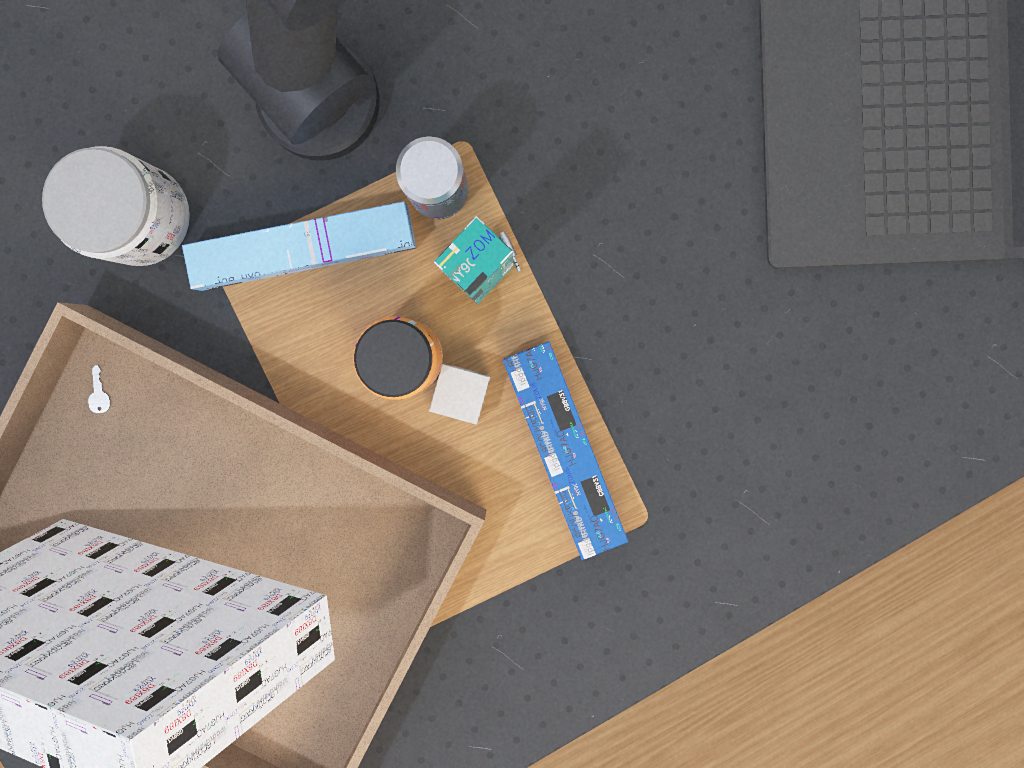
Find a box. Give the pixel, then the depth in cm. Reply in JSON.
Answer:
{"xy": [565, 450], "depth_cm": 112.2}

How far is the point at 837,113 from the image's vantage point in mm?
1140

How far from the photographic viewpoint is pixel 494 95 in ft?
3.777

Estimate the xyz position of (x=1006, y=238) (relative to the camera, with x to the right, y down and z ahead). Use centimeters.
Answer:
(43.5, -12.8, 114.1)

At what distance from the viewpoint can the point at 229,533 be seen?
116.0 centimetres

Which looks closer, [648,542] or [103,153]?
[103,153]

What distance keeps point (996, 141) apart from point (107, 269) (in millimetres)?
794

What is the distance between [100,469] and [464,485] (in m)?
0.325

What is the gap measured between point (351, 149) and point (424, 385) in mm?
234

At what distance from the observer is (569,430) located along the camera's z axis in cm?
112.1

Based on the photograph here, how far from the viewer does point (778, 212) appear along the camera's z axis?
1142 mm

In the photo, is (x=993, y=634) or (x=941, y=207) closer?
(x=941, y=207)

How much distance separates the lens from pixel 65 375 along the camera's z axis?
3.791 ft

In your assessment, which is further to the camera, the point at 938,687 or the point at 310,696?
the point at 938,687

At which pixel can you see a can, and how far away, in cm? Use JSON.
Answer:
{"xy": [432, 177], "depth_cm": 101.9}

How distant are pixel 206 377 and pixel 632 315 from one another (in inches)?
14.73

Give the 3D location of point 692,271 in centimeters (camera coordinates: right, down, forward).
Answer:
(16.1, -10.0, 115.6)

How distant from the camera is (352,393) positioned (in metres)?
1.159

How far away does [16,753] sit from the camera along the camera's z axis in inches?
36.17
